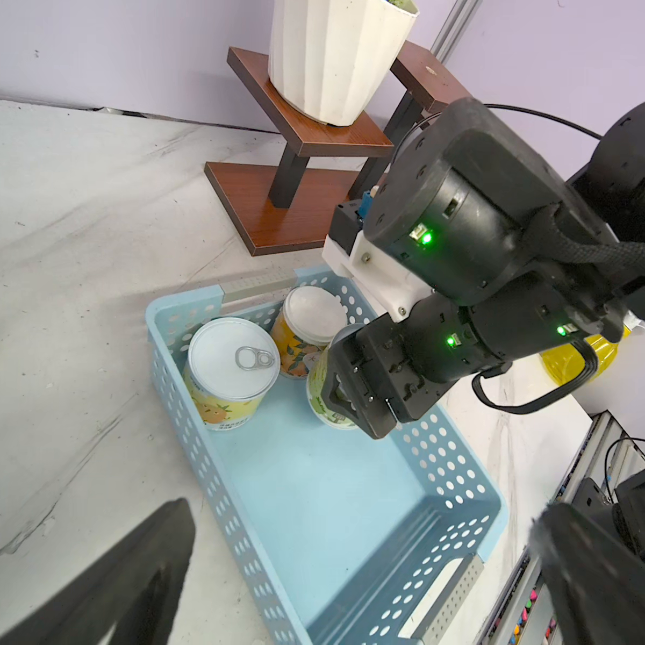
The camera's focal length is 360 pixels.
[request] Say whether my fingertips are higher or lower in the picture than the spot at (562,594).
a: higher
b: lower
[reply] a
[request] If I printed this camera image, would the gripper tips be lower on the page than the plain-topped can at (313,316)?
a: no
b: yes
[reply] b
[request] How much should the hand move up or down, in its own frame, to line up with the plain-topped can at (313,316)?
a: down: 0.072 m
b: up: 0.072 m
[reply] a
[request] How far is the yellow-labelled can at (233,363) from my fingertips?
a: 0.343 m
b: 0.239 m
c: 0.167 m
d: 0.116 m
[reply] b
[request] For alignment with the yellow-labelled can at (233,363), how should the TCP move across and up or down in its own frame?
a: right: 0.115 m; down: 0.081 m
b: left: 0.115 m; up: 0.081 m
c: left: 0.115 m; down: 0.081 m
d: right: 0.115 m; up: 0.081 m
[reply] c
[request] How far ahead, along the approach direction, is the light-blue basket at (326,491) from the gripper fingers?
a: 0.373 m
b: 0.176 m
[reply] b
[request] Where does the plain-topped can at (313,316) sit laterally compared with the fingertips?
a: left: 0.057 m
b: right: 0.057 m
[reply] a
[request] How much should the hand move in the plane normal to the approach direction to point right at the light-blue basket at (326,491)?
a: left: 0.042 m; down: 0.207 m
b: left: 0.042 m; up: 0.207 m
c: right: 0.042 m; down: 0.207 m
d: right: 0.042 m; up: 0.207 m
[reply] a
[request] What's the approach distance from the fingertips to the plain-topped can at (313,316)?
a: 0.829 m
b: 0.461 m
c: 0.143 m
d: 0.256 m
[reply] d
